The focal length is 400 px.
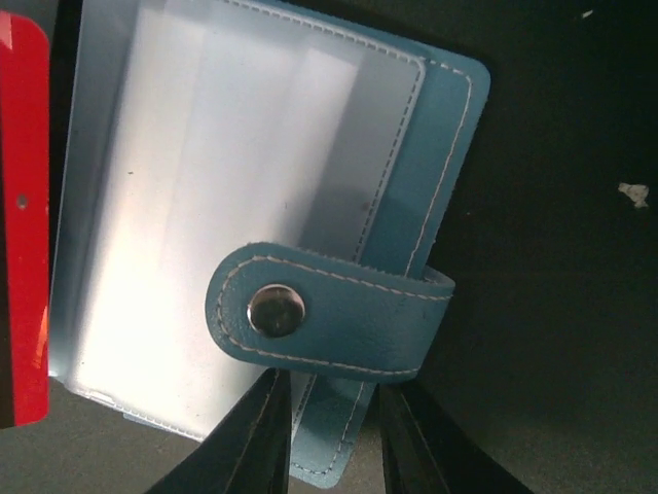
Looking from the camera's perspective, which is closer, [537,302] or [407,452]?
[407,452]

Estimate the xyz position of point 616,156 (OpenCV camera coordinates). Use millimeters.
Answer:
(60, -19, 82)

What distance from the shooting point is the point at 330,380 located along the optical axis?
0.092 meters

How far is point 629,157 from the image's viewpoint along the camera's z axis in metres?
0.082

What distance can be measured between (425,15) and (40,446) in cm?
15.4

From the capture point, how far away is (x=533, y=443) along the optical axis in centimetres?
9.5

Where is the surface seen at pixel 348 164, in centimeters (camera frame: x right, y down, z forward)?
(0.5, -1.7, 8.2)

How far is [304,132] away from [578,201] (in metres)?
0.060

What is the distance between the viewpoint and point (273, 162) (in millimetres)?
83

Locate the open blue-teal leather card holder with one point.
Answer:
[339, 257]

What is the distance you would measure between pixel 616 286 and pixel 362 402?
0.202 feet

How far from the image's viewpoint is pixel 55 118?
87 mm

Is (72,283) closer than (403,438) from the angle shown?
No

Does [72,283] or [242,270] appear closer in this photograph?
[242,270]

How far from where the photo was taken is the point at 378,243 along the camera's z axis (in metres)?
0.085

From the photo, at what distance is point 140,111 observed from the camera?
8.4 centimetres

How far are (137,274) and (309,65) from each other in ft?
0.194

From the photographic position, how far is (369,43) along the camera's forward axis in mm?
77
